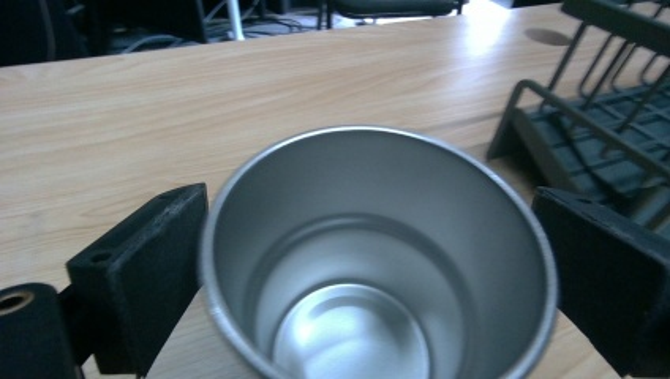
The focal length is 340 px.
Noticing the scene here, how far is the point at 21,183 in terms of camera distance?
0.197 meters

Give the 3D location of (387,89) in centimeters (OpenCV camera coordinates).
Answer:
(4.4, -8.4, 28.5)

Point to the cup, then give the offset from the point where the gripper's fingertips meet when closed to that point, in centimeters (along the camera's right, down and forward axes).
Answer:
(378, 261), offset (0.4, 1.5, -0.3)

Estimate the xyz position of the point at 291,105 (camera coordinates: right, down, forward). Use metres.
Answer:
(-0.034, -0.065, 0.264)

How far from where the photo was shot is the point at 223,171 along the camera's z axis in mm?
211

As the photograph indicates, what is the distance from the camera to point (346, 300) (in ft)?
0.369

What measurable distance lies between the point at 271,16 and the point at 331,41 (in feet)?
5.964

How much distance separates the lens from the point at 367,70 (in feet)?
1.010

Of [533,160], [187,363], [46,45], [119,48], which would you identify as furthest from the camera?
[119,48]

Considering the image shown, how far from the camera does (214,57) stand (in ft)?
1.035

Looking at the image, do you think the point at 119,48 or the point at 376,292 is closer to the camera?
the point at 376,292

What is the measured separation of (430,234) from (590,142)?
0.492 feet

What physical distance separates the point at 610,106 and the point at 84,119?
1.137ft

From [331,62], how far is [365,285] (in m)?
0.253

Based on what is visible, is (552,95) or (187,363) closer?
(187,363)

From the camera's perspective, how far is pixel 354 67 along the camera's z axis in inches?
12.27

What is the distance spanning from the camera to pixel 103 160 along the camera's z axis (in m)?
0.213

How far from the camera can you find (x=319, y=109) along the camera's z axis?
26.1cm
